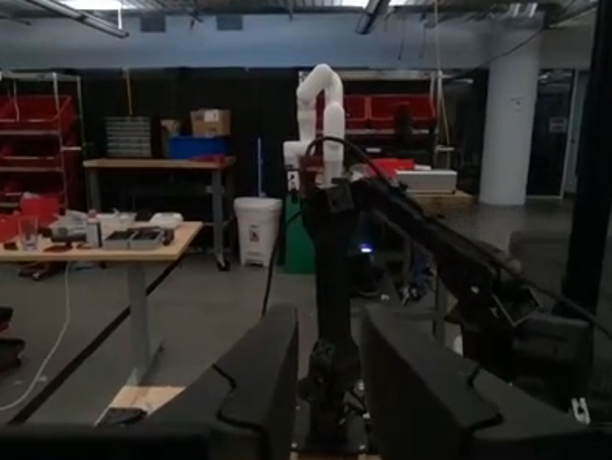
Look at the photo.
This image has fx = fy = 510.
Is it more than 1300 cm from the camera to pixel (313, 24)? No.
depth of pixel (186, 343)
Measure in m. 3.268
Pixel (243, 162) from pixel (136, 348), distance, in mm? 2892
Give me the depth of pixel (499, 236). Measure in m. 5.040
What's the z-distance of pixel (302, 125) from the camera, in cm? 257.7
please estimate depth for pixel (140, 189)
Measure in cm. 511.4
